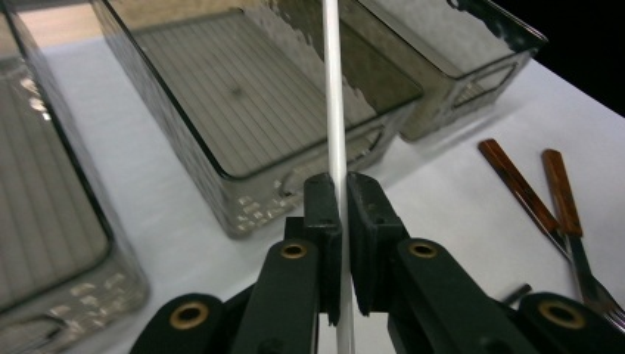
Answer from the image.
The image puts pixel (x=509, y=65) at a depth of 28.7 centimetres.
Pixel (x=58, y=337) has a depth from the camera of 14.7 centimetres.
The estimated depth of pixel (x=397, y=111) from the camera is 20.9 centimetres.
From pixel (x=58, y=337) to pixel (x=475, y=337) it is 18.0 centimetres.
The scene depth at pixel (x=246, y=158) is 25.4 centimetres.
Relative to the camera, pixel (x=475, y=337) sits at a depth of 4.6 centimetres.
